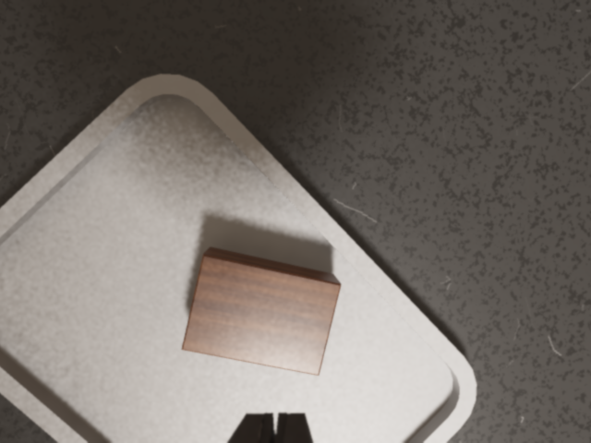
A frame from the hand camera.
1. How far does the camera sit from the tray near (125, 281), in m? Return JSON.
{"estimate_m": 0.19}
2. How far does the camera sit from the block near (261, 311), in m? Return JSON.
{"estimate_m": 0.17}
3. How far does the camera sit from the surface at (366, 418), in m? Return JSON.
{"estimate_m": 0.20}
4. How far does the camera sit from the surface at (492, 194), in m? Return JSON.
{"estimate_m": 0.20}
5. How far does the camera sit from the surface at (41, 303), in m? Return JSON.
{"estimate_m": 0.19}
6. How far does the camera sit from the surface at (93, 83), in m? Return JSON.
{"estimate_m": 0.18}
